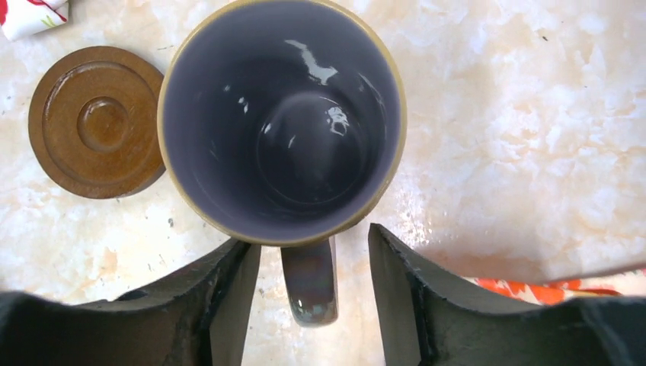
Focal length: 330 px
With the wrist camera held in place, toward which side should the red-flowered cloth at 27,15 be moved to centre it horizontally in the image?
right
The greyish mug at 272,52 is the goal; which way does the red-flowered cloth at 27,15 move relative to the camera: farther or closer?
closer
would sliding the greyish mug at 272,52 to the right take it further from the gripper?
No
